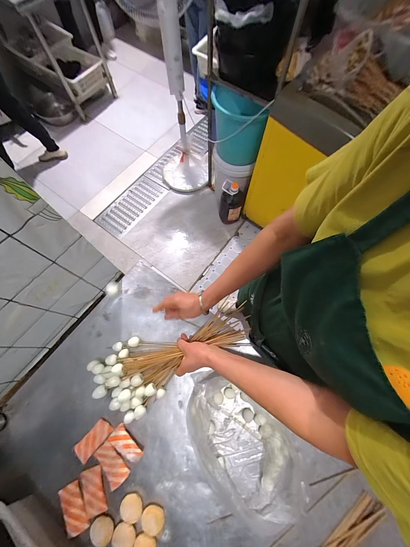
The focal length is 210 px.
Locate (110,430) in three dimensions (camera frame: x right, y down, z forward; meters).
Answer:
(-0.213, 0.355, 0.478)

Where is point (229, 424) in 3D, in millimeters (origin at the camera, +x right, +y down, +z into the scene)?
(55, 346, 486)

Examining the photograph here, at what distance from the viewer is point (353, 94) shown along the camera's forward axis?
63.3 centimetres

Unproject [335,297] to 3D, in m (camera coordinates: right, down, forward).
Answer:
(0.153, 0.028, 0.247)

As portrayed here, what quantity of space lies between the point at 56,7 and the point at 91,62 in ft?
1.358

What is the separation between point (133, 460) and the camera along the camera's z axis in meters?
0.458

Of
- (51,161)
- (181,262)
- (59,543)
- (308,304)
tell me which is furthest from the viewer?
(51,161)

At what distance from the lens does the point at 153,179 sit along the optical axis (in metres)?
1.560

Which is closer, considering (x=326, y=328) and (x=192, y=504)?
(x=326, y=328)

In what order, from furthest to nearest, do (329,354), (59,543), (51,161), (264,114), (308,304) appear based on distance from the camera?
(51,161) → (264,114) → (59,543) → (308,304) → (329,354)

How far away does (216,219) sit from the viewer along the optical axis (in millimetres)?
1423

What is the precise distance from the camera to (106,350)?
523 millimetres

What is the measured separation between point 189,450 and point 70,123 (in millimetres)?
2184

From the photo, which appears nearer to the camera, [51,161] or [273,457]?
[273,457]

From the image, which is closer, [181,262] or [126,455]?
[126,455]

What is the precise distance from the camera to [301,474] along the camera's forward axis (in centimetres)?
44.9

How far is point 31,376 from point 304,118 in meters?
1.163

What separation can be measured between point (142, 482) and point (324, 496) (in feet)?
1.247

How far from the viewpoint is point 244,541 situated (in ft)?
1.358

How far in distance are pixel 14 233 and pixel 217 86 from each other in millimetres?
918

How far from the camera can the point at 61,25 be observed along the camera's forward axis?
1.742 meters

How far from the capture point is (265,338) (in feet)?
1.504

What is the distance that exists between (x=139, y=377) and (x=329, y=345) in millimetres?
415
